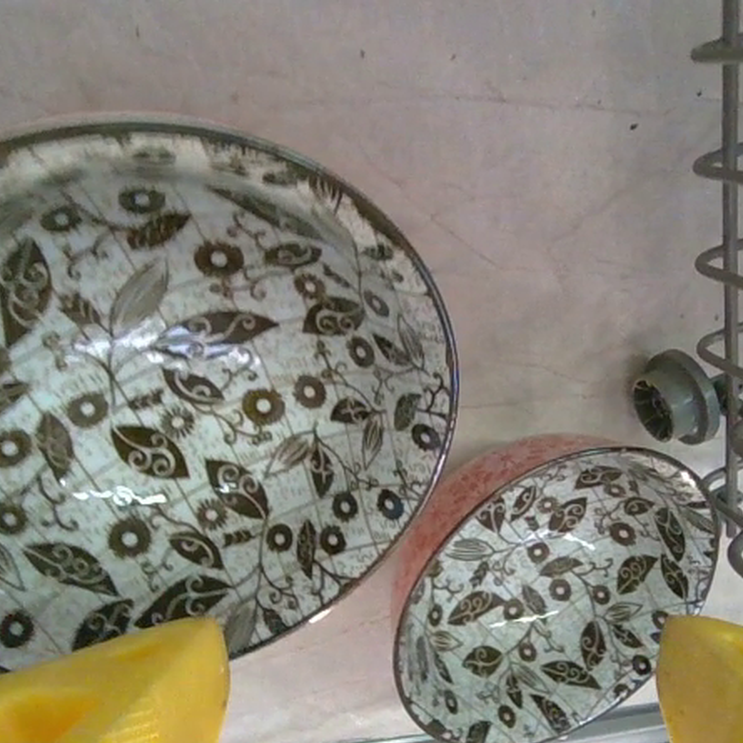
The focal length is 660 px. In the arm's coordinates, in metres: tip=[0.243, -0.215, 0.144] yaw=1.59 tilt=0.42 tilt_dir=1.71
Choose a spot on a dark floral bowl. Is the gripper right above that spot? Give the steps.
Dark floral bowl: at (551, 558)
Where the gripper would land: (290, 404)
Gap right in the image ≈ 0.096 m
Gap up in the image ≈ -0.089 m
Image right, in the arm's axes = (cos(yaw), sin(yaw)) = (cos(1.59), sin(1.59)) = (-0.019, 1.000)
Image up, in the arm's axes = (-sin(yaw), cos(yaw)) = (-1.000, -0.019)
Move = gap right · image right + gap up · image up = 0.096 · (-0.019, 1.000) + (-0.089) · (-1.000, -0.019) = (0.087, 0.098) m
Goal = tip + move = (0.243, -0.215) + (0.087, 0.098) = (0.330, -0.117) m
Distance to move = √(0.087² + 0.098²) = 0.131 m
Lined up (within 0.02 m)? 0.131 ≥ 0.02, so no
